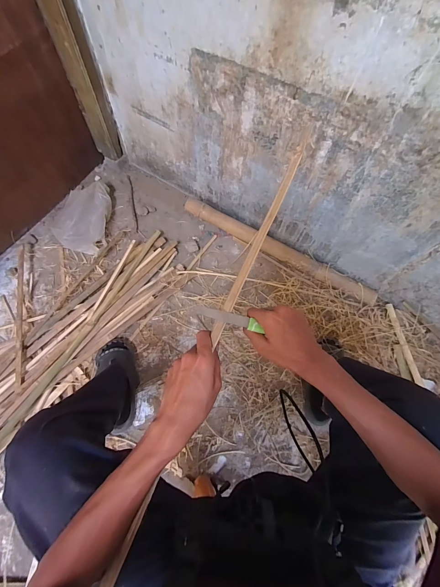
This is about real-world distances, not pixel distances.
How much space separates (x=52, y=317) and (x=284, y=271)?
906mm

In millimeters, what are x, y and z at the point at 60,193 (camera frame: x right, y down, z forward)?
(-706, -443, 1237)

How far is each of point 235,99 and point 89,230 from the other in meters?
0.726

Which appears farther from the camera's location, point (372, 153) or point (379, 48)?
point (372, 153)

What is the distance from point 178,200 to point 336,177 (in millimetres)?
718

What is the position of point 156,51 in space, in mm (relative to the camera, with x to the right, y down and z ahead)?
(-184, -703, 810)

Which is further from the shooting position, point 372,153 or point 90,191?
point 90,191

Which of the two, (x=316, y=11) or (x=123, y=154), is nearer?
(x=316, y=11)

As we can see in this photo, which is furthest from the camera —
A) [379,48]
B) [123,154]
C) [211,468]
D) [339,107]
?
[123,154]

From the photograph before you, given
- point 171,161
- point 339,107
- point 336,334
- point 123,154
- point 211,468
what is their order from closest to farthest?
point 339,107, point 211,468, point 336,334, point 171,161, point 123,154

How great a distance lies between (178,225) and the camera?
1236mm

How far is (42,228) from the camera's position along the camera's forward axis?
1191mm

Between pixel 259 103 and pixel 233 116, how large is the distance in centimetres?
10.4

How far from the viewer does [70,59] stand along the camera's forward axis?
3.022 ft

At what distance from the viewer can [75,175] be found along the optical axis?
1242mm

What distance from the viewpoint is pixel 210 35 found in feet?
2.271

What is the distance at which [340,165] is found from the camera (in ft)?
2.550

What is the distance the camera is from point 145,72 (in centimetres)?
89.0

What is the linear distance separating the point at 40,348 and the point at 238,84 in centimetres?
105.2

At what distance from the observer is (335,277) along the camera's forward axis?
3.582ft

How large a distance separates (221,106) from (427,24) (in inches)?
20.01

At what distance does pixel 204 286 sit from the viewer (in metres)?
1.116

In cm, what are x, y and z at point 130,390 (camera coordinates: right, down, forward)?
(-30.1, 32.4, 93.6)
